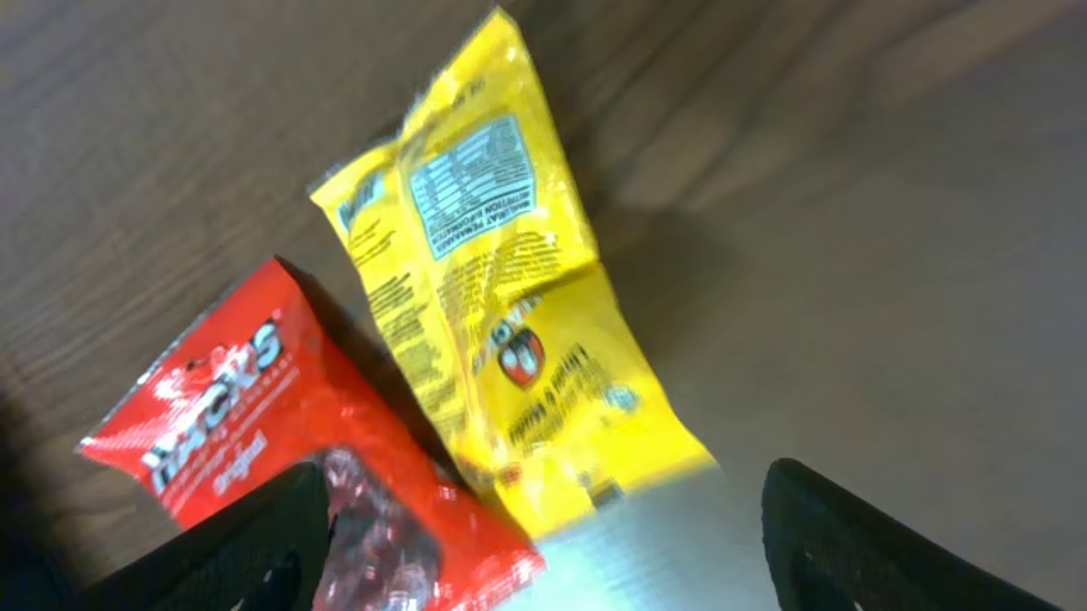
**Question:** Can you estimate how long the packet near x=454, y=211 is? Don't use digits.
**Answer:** One hundred fifty-four millimetres.

